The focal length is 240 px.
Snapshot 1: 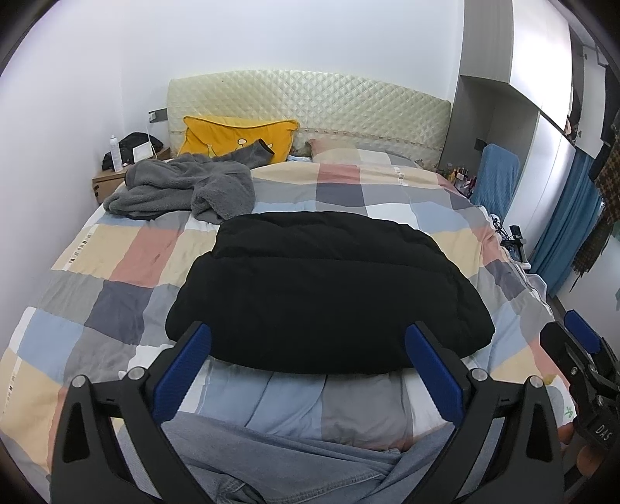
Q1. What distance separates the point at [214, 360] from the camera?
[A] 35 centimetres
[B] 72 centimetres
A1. A

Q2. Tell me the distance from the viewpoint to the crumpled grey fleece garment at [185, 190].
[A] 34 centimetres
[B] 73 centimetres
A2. B

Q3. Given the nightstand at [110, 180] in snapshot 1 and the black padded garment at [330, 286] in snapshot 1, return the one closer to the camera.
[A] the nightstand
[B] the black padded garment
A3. B

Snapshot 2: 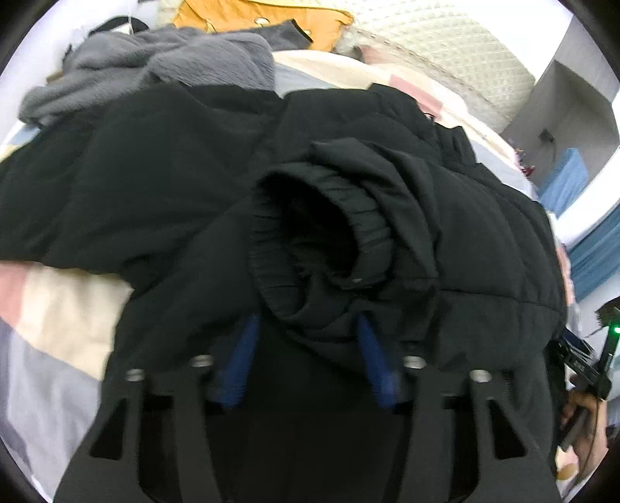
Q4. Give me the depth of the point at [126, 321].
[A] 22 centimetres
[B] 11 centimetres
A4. B

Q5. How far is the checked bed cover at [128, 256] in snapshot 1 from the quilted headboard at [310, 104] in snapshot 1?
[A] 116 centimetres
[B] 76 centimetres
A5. A

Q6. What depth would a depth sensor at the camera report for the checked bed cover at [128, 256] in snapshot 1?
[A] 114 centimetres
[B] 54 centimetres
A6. B

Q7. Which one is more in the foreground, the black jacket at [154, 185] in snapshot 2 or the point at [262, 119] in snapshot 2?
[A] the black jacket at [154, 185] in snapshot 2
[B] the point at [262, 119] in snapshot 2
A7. A

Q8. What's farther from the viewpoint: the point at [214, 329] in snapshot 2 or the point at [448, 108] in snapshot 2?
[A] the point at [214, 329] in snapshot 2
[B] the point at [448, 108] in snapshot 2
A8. B

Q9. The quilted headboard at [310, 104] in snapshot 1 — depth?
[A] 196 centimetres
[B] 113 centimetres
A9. B

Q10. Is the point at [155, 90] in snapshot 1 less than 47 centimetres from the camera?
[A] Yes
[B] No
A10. B

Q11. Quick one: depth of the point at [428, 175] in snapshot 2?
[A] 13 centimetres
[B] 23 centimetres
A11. A

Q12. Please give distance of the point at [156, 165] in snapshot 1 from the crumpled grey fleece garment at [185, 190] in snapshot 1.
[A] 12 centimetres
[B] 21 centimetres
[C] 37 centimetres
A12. B

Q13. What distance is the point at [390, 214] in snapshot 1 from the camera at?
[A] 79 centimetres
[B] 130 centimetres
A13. A

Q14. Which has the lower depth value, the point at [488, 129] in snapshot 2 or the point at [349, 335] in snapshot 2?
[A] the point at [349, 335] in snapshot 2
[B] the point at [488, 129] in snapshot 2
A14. A

